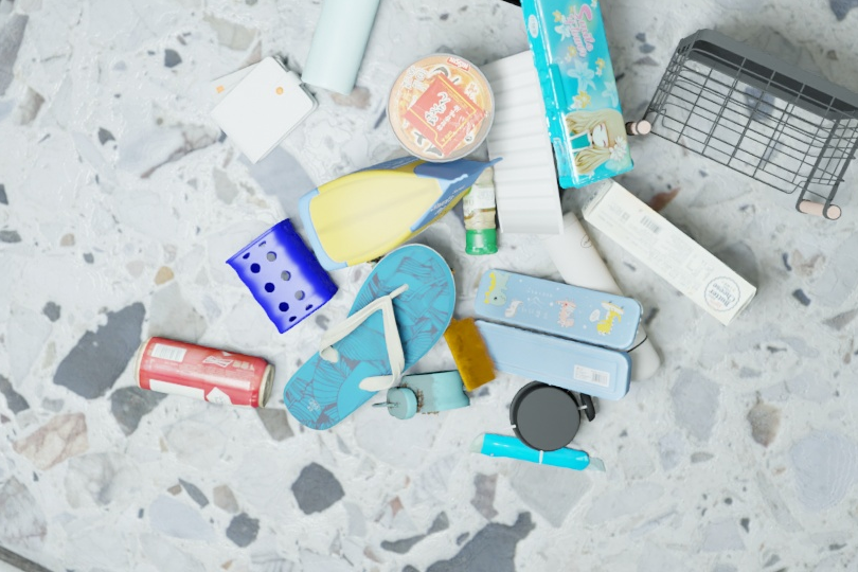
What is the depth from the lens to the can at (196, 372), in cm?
123.4
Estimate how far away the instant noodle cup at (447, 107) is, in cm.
116.1
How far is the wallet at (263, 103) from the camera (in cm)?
122.3
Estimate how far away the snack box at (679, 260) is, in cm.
115.9
